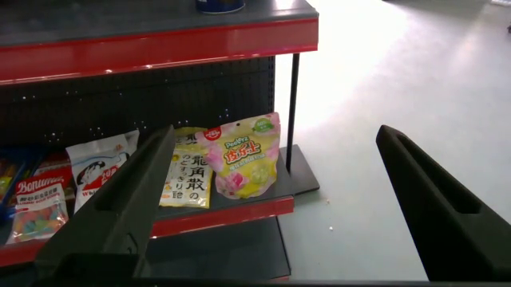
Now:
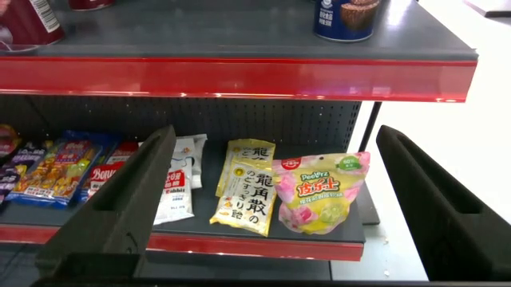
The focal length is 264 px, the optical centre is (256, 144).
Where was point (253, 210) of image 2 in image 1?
[192, 188]
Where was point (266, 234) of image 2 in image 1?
[207, 207]
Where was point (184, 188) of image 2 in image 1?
hidden
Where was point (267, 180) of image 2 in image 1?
[202, 160]
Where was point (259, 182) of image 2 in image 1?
[194, 163]
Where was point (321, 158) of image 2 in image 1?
[237, 124]
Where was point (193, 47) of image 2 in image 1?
[90, 30]
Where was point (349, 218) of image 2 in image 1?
[279, 178]
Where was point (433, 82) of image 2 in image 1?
[290, 37]
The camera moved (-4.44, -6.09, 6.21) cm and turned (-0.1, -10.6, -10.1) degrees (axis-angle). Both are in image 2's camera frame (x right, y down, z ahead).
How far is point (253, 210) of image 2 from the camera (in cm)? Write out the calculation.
Match in image 1: (192, 188)
Lens distortion: small
Without the rotation = (192, 188) rotated by (0.1, 10.6, 10.1) degrees = (235, 179)
Parallax in y = 179 - 210 = -31 px
Pixels from centre = 179 - 144 = 35 px
Depth = (focal length * move down - pixels from centre * move ahead) / parallax = (264 * (-6.09) - 35 * 6.21) / (-31) = (-1607.76 - 217.35) / (-31) = -1825.11 / (-31) = 58.9 cm
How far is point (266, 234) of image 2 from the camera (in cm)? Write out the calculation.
Match in image 1: (207, 207)
Lens distortion: small
Without the rotation = (207, 207) rotated by (0.1, 10.6, 10.1) degrees = (246, 200)
Parallax in y = 200 - 234 = -34 px
Pixels from centre = 200 - 144 = 56 px
Depth = (focal length * move down - pixels from centre * move ahead) / parallax = (264 * (-6.09) - 56 * 6.21) / (-34) = (-1607.76 - 347.76) / (-34) = -1955.52 / (-34) = 57.5 cm
